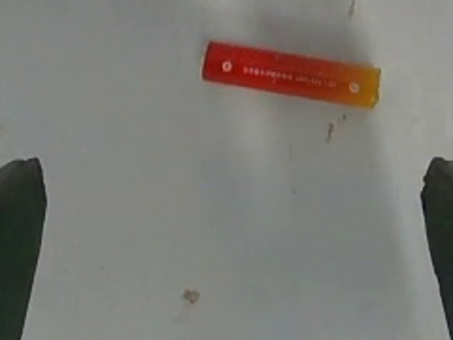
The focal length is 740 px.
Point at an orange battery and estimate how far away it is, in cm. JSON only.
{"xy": [236, 65], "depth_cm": 18.6}
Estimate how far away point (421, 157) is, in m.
0.18
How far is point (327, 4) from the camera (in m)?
0.18
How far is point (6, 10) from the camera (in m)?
0.19
